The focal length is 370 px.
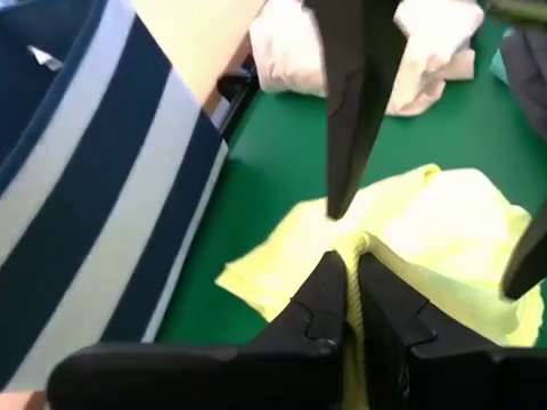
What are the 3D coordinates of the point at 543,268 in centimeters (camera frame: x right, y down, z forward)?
(7.6, 1.8, 9.7)

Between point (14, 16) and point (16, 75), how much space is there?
0.072 meters

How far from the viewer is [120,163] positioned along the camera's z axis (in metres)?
0.368

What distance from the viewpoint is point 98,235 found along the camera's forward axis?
0.357 m

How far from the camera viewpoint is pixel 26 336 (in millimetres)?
317

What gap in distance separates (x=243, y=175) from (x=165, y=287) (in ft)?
0.600

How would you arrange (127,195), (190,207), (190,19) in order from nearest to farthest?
(127,195)
(190,207)
(190,19)

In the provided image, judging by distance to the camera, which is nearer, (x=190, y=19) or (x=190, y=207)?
(x=190, y=207)

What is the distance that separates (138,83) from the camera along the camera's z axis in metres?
0.383

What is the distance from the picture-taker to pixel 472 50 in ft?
1.311

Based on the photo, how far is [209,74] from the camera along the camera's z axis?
0.700 m

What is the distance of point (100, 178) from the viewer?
0.349 m

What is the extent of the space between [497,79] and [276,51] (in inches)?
11.15

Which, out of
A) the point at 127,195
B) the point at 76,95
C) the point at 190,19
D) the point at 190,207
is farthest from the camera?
the point at 190,19

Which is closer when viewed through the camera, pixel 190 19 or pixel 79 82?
pixel 79 82

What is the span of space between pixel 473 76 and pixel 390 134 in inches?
4.41

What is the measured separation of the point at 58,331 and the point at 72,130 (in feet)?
0.585

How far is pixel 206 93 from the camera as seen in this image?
0.670 m

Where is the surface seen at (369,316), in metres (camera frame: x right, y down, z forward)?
(0.021, 0.024, 0.079)

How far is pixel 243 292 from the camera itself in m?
0.424

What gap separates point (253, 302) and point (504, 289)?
33.0 centimetres

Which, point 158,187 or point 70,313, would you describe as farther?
point 158,187

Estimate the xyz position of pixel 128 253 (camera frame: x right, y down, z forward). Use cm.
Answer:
(-15.0, 5.1, 39.6)
